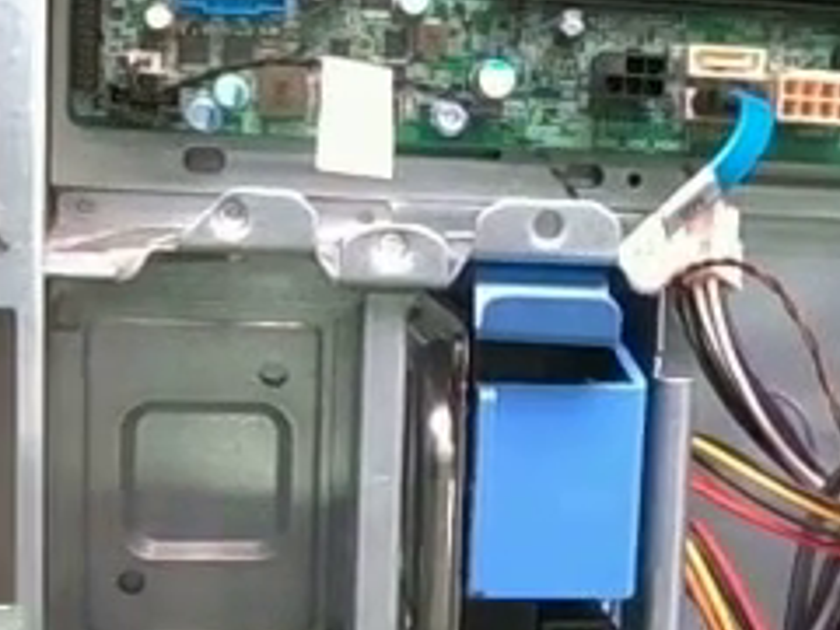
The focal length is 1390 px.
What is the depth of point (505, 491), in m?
0.17
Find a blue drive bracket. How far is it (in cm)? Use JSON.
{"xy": [561, 390], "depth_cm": 16.6}
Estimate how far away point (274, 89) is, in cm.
29.1
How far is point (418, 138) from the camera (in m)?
0.30
